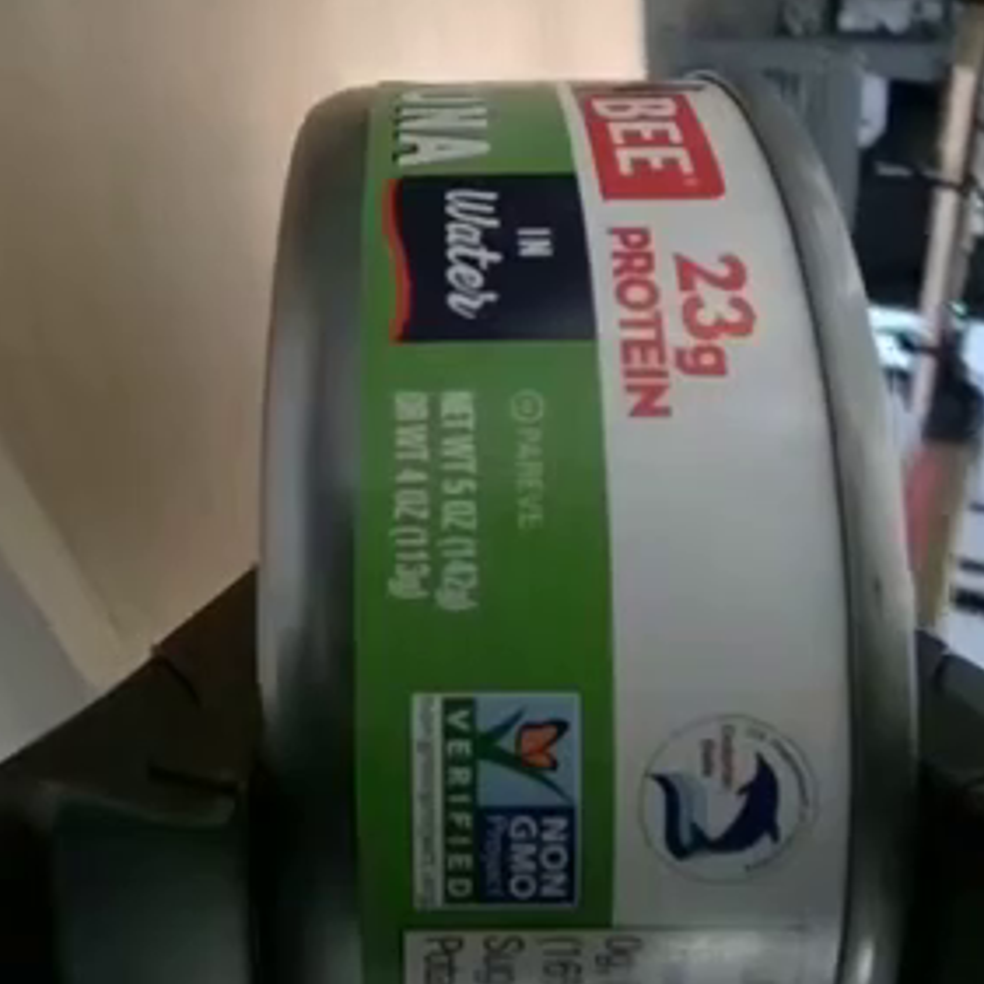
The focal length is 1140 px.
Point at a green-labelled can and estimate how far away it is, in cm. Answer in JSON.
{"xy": [583, 506], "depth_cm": 6.2}
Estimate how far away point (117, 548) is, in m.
0.128
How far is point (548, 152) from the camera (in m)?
0.076
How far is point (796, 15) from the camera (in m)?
3.421
